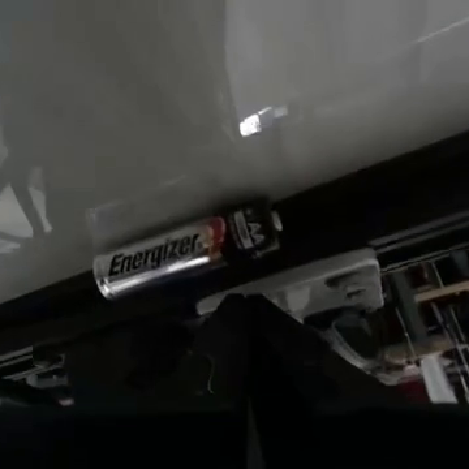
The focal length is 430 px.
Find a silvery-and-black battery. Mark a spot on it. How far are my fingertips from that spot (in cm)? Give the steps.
Where the fingertips would meet: pixel (244, 309), depth: about 10.9 cm
Silvery-and-black battery: pixel (229, 239), depth: about 9.8 cm
Ahead = object depth - fingertip depth = 9.8 - 10.9 = -1.1 cm
Right of the fingertips: about -0.4 cm
Down from the fingertips: about -1.8 cm
Distance = sqrt(ahead^2 + right^2 + down^2) = sqrt((-1.1)^2 + (-0.4)^2 + (-1.8)^2) = 2.1 cm
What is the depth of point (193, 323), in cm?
12.5
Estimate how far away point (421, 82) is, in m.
0.070
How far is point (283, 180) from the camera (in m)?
0.093
